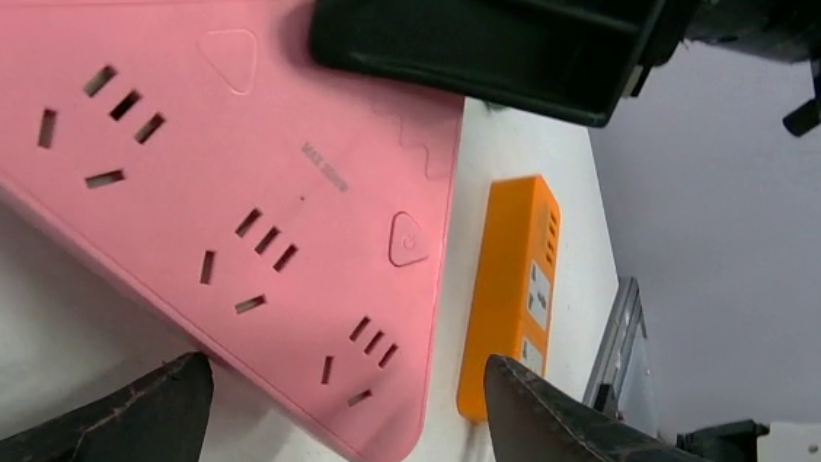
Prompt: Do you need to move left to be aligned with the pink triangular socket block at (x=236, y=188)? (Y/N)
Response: Y.

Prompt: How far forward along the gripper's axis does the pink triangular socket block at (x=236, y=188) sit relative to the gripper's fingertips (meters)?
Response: 0.018

